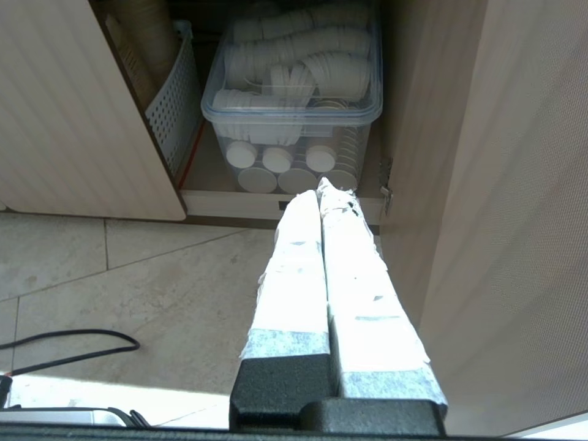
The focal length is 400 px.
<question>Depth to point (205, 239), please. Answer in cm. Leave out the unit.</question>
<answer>88.5</answer>
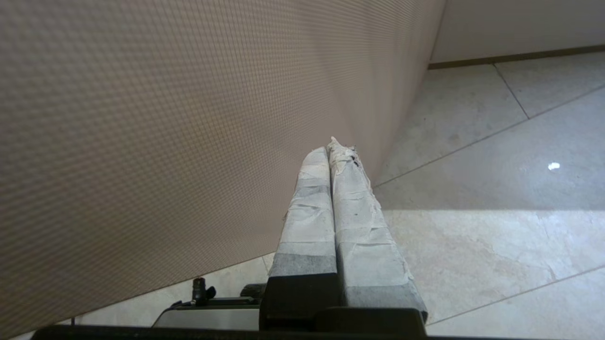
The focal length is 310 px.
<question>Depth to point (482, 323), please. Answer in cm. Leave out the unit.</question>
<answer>67.3</answer>
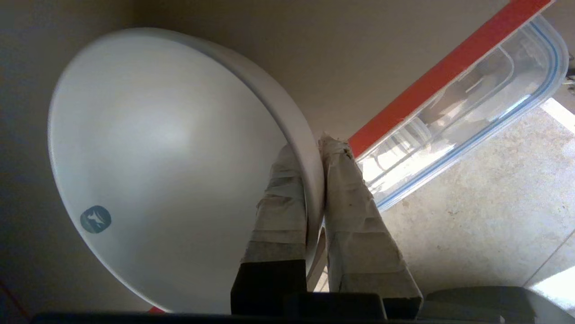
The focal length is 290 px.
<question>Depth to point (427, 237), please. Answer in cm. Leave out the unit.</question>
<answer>63.6</answer>
